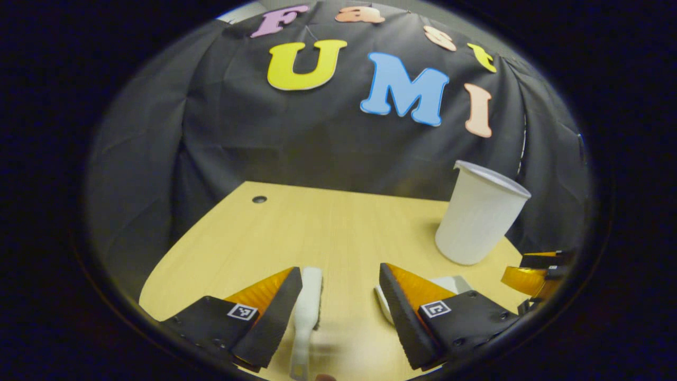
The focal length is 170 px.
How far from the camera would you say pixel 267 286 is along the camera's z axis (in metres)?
0.088

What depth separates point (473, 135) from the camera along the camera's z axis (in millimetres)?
440

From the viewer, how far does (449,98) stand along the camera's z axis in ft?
1.265
